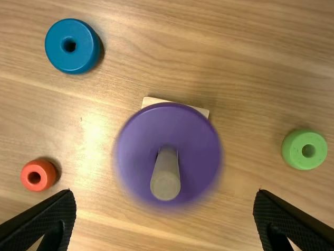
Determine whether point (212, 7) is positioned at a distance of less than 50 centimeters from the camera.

Yes

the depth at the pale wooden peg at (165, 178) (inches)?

Around 3.8 inches.

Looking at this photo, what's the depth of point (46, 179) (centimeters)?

Close to 26.4 centimeters.

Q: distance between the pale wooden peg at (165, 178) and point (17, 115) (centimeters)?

Around 27.6 centimeters, point to point.

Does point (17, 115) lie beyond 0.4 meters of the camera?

No

